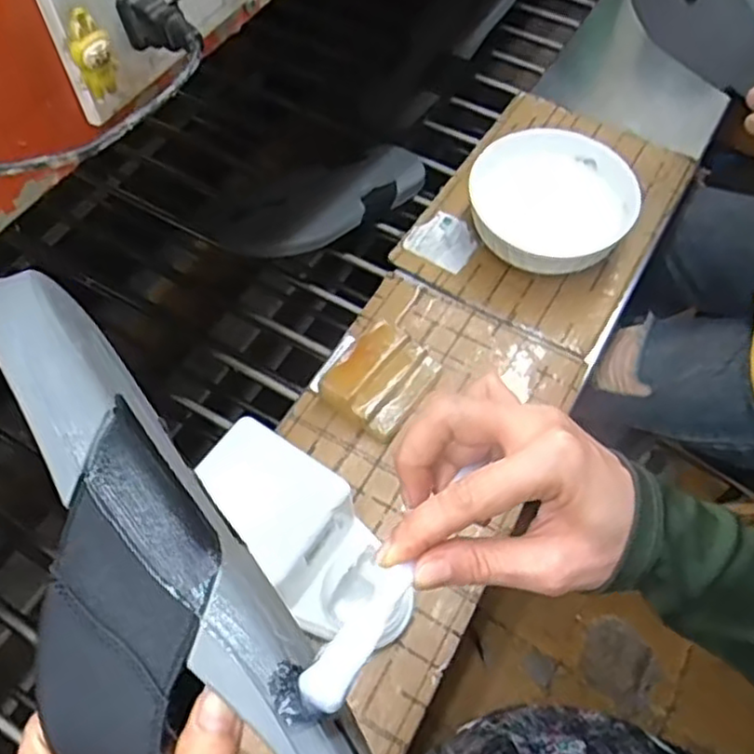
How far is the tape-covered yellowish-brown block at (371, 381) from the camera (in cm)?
66.4
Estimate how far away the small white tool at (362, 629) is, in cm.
24.0
